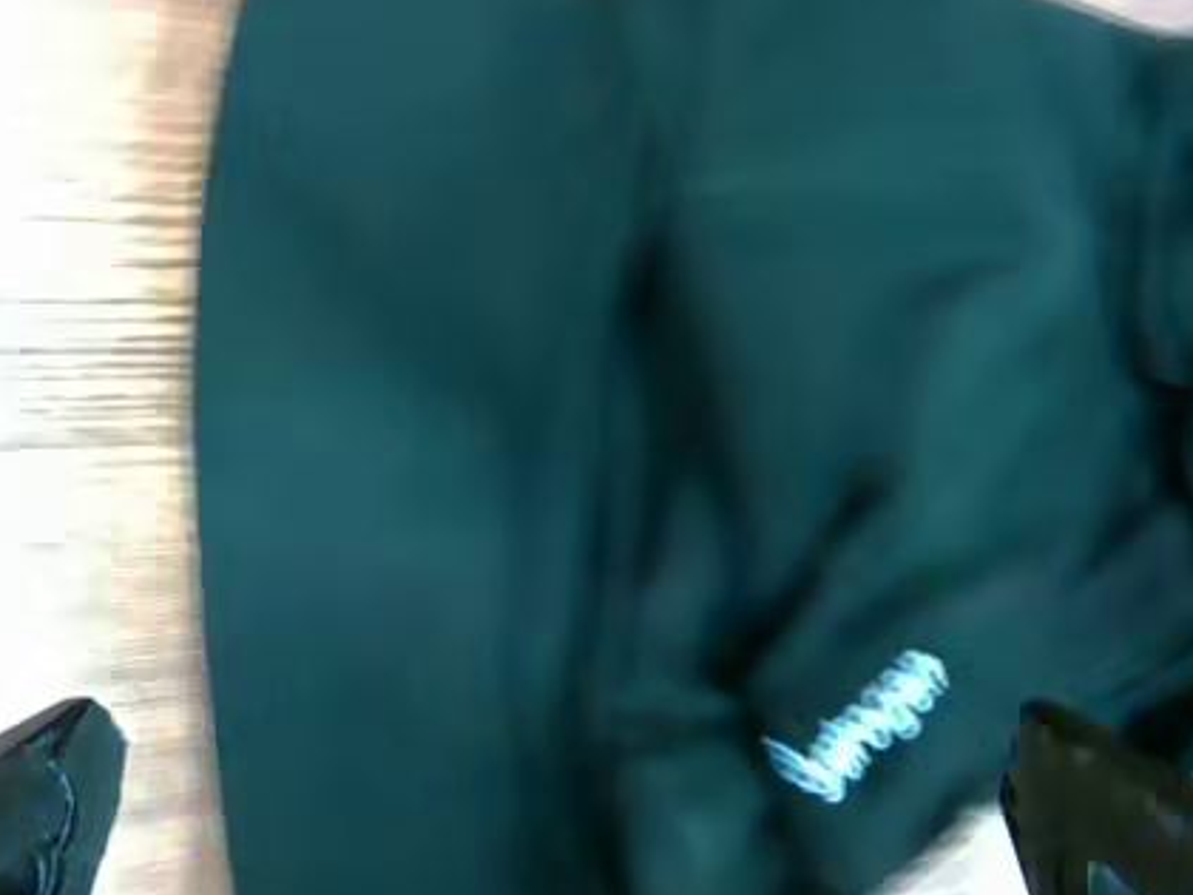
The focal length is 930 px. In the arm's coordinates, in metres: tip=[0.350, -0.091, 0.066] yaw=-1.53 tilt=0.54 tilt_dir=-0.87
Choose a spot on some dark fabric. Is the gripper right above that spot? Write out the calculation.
Dark fabric: pixel (796, 419)
Where the gripper would land: (383, 560)
Error right in the image ~ 0.076 m
Error up in the image ~ 0.023 m
Image right, in the arm's axes = (cos(yaw), sin(yaw)) = (cos(-1.53), sin(-1.53)) = (0.041, -0.999)
Image up, in the arm's axes = (-sin(yaw), cos(yaw)) = (0.999, 0.041)
Move = error right * image right + error up * image up = 0.076 * (0.041, -0.999) + 0.023 * (0.999, 0.041) = (0.026, -0.075) m
Goal = tip + move = (0.350, -0.091) + (0.026, -0.075) = (0.376, -0.166) m
Length of the move = sqrt(0.026**2 + (-0.075)**2) = 0.079 m
Lined up (within 0.02 m)? 0.079 >= 0.02, so no
